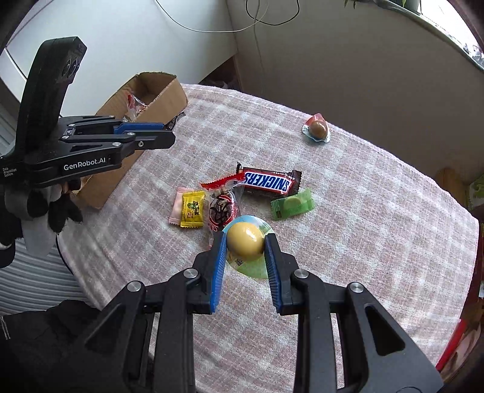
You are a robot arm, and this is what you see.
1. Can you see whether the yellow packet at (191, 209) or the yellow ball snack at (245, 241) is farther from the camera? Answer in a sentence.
Comparing the yellow packet at (191, 209) with the yellow ball snack at (245, 241), the object at greater depth is the yellow packet.
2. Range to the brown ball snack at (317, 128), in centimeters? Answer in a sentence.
The brown ball snack at (317, 128) is at a depth of 22.3 cm.
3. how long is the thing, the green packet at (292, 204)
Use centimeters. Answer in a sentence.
Based on the photo, the length of the green packet at (292, 204) is estimated at 4.8 cm.
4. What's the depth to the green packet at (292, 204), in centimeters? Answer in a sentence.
The green packet at (292, 204) is at a depth of 19.4 cm.
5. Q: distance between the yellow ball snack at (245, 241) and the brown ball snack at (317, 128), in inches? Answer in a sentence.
The Euclidean distance from the yellow ball snack at (245, 241) to the brown ball snack at (317, 128) measures 7.2 in.
